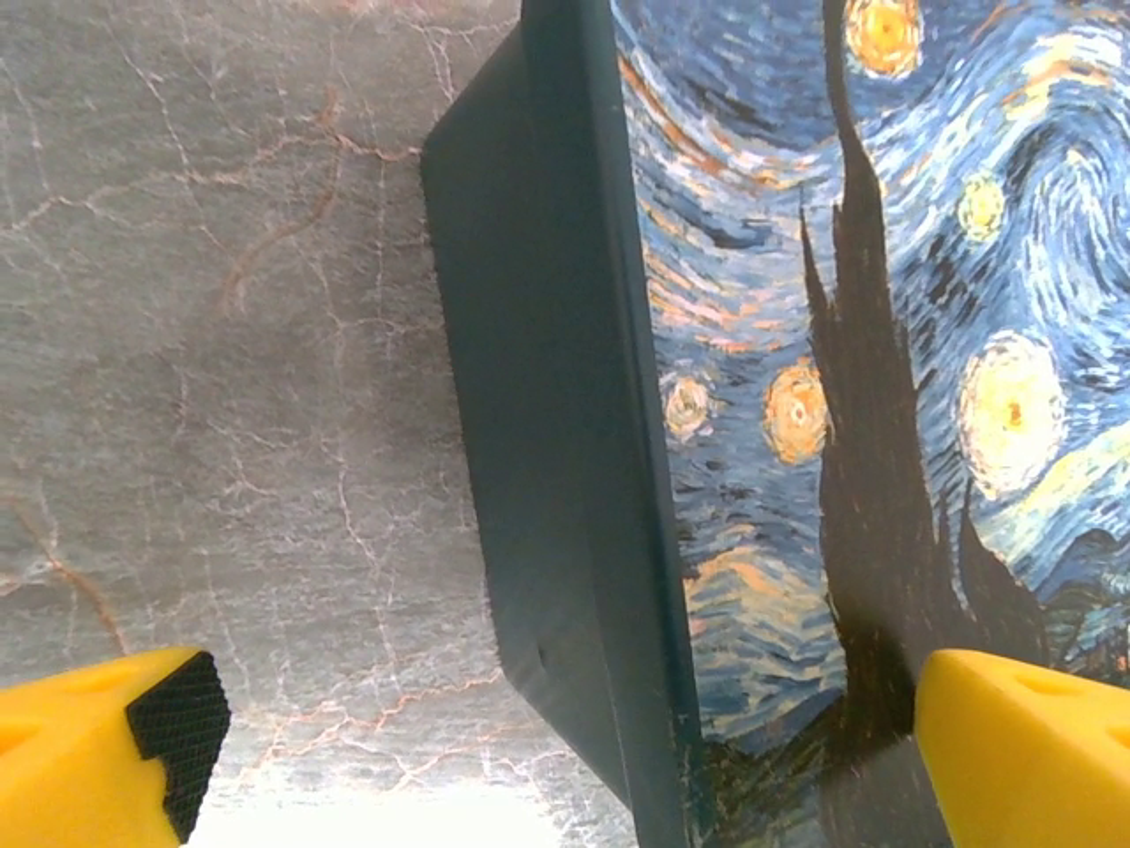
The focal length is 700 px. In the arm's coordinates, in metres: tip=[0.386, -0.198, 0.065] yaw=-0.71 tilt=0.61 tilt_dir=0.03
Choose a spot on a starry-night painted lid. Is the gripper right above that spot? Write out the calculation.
Starry-night painted lid: pixel (848, 354)
Spot straight below the gripper: (565, 682)
Offset right in the picture ≈ 0.027 m
Offset up in the picture ≈ 0.043 m
Picture right, in the arm's axes = (cos(yaw), sin(yaw)) = (cos(-0.71), sin(-0.71)) = (0.758, -0.652)
Picture up, in the arm's axes = (-sin(yaw), cos(yaw)) = (0.652, 0.758)
Move = offset right · picture right + offset up · picture up = 0.027 · (0.758, -0.652) + 0.043 · (0.652, 0.758) = (0.049, 0.015) m
Goal = tip + move = (0.386, -0.198) + (0.049, 0.015) = (0.435, -0.183) m
Distance to move = √(0.049² + 0.015²) = 0.051 m
Lined up (within 0.02 m)? 0.051 ≥ 0.02, so no
